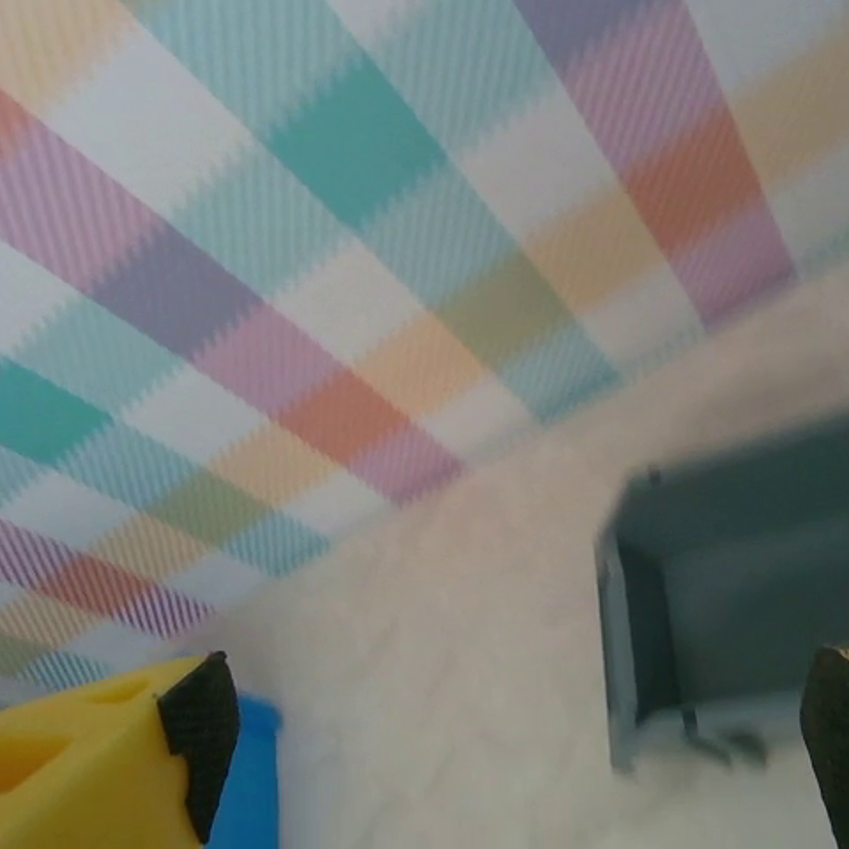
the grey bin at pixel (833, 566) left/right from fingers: right by 20.7 cm
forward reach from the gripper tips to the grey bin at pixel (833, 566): 29.1 cm
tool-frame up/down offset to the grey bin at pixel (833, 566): down by 20.4 cm
